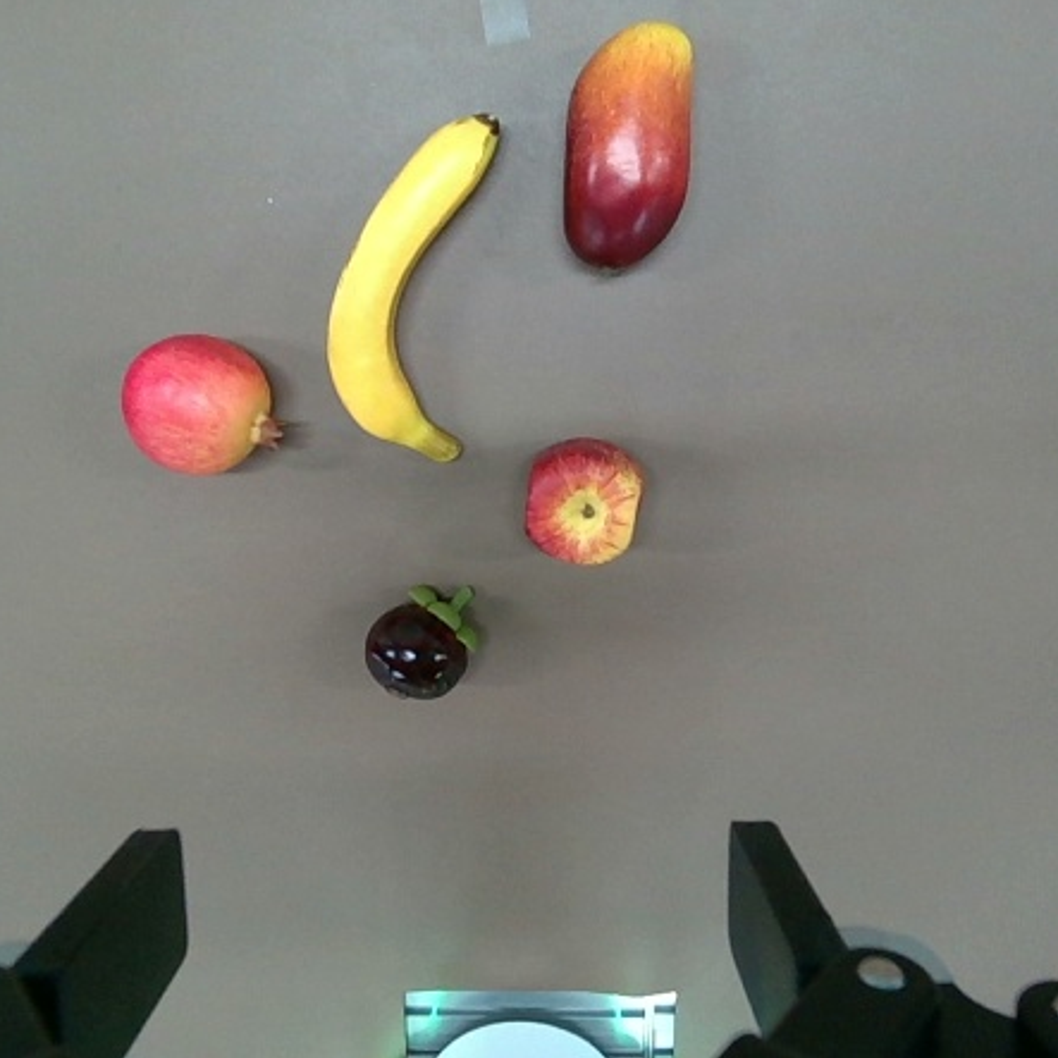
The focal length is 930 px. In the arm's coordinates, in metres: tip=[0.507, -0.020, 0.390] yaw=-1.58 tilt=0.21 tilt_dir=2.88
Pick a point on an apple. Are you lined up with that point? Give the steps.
Apple: pixel (586, 481)
Going straight down, the gripper lands at: (538, 408)
Error right in the image ≈ 0.027 m
Error up in the image ≈ -0.030 m
Image right, in the arm's axes = (cos(yaw), sin(yaw)) = (cos(-1.58), sin(-1.58)) = (-0.009, -1.000)
Image up, in the arm's axes = (-sin(yaw), cos(yaw)) = (1.000, -0.009)
Move = error right × image right + error up × image up = 0.027 × (-0.009, -1.000) + (-0.030) × (1.000, -0.009) = (-0.030, -0.027) m
New position = tip + move = (0.507, -0.020) + (-0.030, -0.027) = (0.477, -0.047) m
Distance to move = √((-0.030)² + (-0.027)²) = 0.040 m
Lined up (within 0.02 m)? 0.040 ≥ 0.02, so no
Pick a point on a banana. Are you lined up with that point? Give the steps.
Banana: pixel (443, 175)
Going straight down, the gripper lands at: (538, 408)
Error right in the image ≈ -0.047 m
Error up in the image ≈ 0.131 m
Image right, in the arm's axes = (cos(yaw), sin(yaw)) = (cos(-1.58), sin(-1.58)) = (-0.009, -1.000)
Image up, in the arm's axes = (-sin(yaw), cos(yaw)) = (1.000, -0.009)
Move = error right × image right + error up × image up = -0.047 × (-0.009, -1.000) + 0.131 × (1.000, -0.009) = (0.131, 0.046) m
New position = tip + move = (0.507, -0.020) + (0.131, 0.046) = (0.638, 0.026) m
Distance to move = √(0.131² + 0.046²) = 0.139 m
Lined up (within 0.02 m)? 0.139 ≥ 0.02, so no
